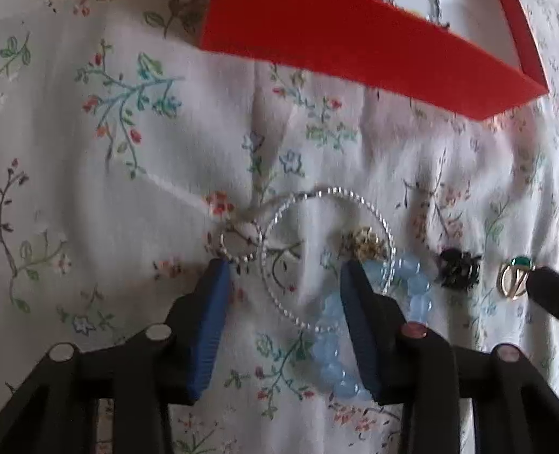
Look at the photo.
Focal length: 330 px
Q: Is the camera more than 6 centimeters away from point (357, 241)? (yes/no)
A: yes
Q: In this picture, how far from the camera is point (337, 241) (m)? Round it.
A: 0.14 meters
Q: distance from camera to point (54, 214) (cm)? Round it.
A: 11 centimeters
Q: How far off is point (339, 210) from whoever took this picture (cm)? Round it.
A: 14 centimeters
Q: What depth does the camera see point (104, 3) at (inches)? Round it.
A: 4 inches
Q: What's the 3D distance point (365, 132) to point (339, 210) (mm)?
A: 40 millimeters
